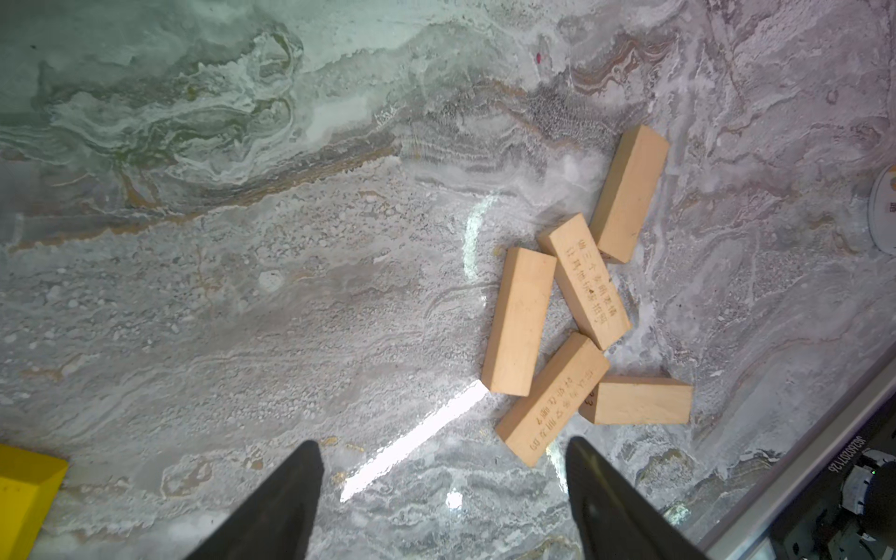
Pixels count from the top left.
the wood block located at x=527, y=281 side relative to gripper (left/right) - right
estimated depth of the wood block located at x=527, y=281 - 17 centimetres
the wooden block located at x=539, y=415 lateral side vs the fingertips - right
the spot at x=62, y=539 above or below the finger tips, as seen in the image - below
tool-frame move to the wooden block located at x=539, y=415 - 5 centimetres to the right, 6 centimetres down and 6 centimetres forward
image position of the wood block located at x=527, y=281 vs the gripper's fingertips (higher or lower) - higher
